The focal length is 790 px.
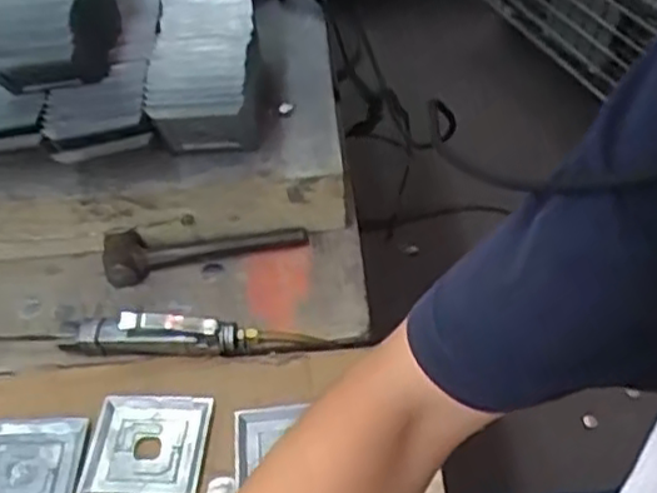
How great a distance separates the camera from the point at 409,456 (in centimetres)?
39.3

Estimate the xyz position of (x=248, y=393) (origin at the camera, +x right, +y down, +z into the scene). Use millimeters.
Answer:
(-64, 118, 634)

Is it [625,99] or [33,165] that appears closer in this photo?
[625,99]

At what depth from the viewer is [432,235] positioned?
1.739 meters

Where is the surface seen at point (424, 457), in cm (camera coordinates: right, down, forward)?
(4.9, 10.6, 39.8)

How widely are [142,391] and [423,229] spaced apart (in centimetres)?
112.2

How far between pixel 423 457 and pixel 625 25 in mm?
1470

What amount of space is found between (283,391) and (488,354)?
0.310 metres

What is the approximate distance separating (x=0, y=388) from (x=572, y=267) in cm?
52.2

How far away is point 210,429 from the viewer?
0.612 m

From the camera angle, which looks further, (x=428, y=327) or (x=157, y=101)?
(x=157, y=101)

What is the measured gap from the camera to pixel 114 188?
727 mm

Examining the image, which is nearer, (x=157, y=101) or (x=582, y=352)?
(x=582, y=352)

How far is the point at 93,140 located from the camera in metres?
0.694

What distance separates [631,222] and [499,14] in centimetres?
164.0

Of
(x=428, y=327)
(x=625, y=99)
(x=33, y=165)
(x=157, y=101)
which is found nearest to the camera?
(x=625, y=99)

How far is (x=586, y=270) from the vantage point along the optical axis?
0.331m

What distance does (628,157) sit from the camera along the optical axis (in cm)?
31.6

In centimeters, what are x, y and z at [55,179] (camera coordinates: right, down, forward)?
(-25.6, -6.3, 74.1)

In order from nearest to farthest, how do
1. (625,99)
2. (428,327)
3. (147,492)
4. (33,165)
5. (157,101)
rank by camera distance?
(625,99) → (428,327) → (147,492) → (157,101) → (33,165)

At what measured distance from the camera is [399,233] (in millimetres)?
1655

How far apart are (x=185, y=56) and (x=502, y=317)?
1.521ft

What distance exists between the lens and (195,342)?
2.169 ft
